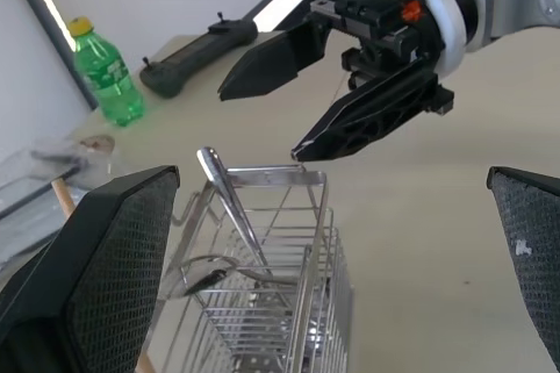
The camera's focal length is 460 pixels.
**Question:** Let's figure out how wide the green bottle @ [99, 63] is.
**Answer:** 58 mm

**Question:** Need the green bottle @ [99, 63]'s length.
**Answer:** 156 mm

